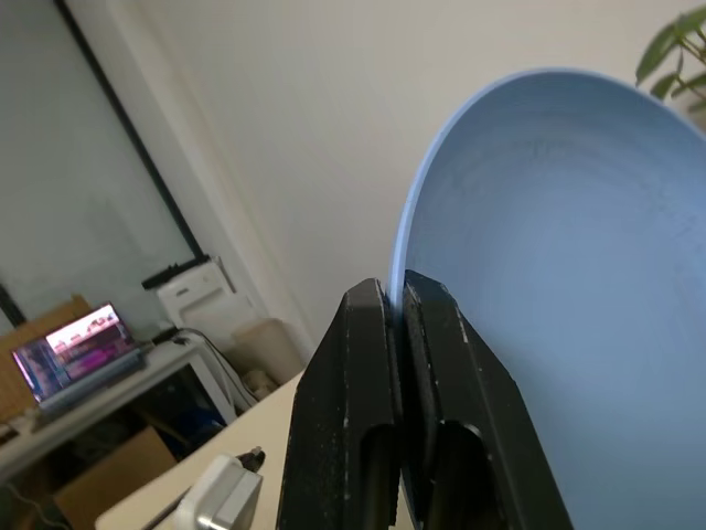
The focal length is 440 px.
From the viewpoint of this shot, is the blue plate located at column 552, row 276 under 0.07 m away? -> No.
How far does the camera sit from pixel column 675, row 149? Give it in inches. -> 6.3 in.
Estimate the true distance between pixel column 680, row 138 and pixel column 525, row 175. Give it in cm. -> Close to 6.7 cm.
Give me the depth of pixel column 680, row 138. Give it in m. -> Close to 0.158 m.
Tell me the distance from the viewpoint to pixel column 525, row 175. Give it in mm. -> Close to 143 mm.
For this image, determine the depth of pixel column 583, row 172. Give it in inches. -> Close to 6.1 in.
